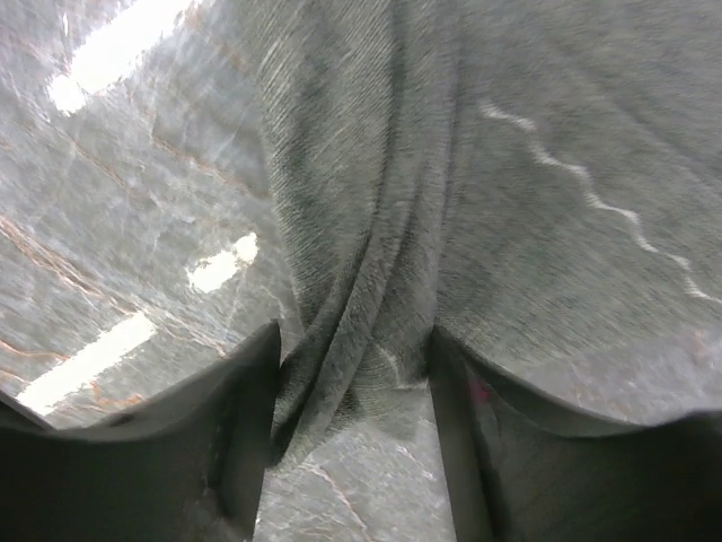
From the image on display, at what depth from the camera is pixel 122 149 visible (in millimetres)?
134

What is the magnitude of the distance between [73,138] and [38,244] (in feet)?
0.133

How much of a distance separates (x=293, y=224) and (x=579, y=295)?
0.346 feet

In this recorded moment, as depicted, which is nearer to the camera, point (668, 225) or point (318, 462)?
point (668, 225)

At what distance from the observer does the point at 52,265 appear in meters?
0.151

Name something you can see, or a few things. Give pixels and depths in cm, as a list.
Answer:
- napkin [361,226]: 13.8 cm

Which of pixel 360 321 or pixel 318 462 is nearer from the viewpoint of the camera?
pixel 360 321

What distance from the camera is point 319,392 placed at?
14.3 cm

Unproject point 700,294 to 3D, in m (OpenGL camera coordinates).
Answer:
(0.129, -0.008, -0.165)

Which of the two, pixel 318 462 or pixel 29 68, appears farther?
pixel 318 462

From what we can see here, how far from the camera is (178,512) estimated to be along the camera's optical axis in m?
0.065

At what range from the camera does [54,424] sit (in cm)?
18.3

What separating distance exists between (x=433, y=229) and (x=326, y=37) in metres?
0.063

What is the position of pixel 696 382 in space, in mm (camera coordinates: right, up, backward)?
(145, -47, -187)

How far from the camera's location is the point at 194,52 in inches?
4.86

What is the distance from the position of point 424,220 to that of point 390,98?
37 millimetres

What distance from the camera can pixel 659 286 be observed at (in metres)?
0.162

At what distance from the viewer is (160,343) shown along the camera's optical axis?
6.56 inches
